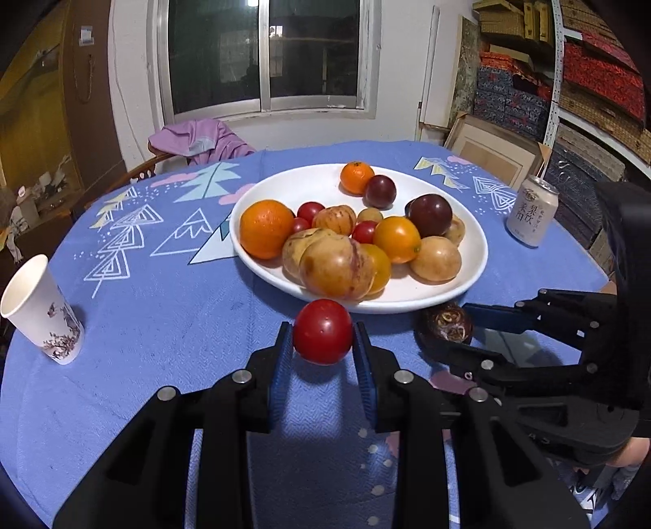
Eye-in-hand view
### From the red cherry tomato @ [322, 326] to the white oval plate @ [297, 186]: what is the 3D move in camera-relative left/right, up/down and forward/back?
3.1 cm to the left, 13.1 cm up, 19.4 cm forward

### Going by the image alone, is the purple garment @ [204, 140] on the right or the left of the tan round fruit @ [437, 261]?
left

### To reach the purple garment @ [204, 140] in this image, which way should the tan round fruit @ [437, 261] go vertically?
up

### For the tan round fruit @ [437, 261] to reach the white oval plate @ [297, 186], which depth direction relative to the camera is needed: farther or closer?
farther

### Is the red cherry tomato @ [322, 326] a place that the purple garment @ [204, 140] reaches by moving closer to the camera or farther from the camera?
closer

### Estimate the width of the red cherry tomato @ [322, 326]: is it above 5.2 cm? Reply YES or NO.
NO

